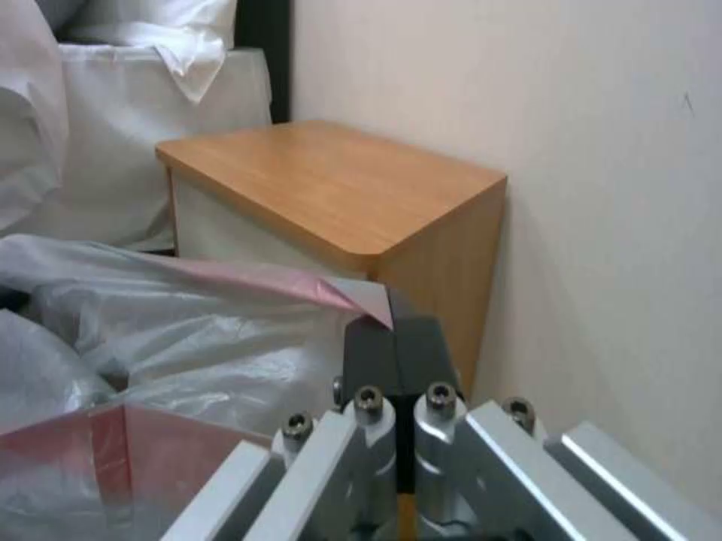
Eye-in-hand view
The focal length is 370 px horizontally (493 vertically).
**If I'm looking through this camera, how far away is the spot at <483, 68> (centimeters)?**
approximately 53.3 centimeters

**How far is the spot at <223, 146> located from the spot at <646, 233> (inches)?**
approximately 22.6 inches

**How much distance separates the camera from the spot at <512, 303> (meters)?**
approximately 0.590 meters

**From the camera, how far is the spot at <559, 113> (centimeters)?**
approximately 48.7 centimeters

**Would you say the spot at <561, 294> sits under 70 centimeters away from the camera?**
yes

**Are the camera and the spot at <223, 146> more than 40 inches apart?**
no

